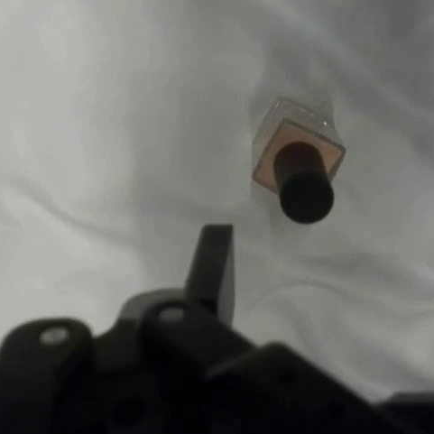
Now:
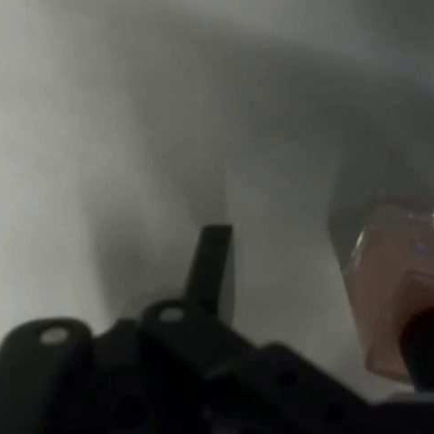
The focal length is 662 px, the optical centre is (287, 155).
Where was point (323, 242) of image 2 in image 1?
[250, 122]
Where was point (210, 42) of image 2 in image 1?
out of view
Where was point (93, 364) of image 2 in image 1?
on the gripper
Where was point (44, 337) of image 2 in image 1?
on the gripper
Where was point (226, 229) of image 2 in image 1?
on the gripper
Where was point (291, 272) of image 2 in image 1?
[227, 139]
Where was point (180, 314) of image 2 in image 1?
on the gripper
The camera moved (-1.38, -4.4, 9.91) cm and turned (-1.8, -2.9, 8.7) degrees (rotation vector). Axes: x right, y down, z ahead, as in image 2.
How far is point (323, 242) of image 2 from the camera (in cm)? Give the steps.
In image 1: (250, 122)
Lens distortion: small
Corrected for the turn = (250, 122) rotated by (1.8, 2.9, -8.7) degrees = (277, 105)
Shift in y = 105 - 242 = -137 px
Pixels from centre = 105 - 155 = -50 px
Depth = (focal length * move down - pixels from centre * move ahead) / shift = (662 * (-4.4) - (-50) * 9.91) / (-137) = (-2912.8 - (-495.5)) / (-137) = -2417.3 / (-137) = 17.6 cm
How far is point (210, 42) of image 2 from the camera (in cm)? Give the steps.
In image 1: out of view, so can't triangulate
Depth ~ 16.0 cm
